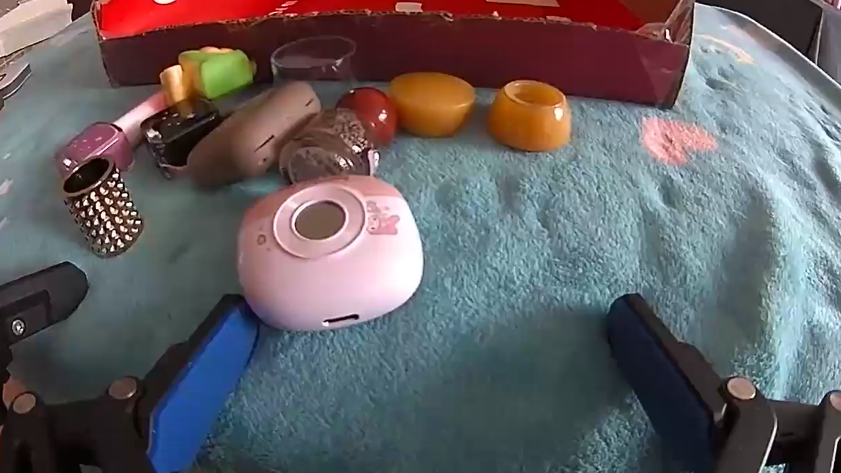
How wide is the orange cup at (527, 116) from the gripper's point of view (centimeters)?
About 3.5 cm.
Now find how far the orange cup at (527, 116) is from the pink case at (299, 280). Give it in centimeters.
About 11.1 cm.
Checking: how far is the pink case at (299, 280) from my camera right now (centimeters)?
About 9.6 cm.
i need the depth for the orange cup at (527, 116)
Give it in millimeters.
About 165 mm.
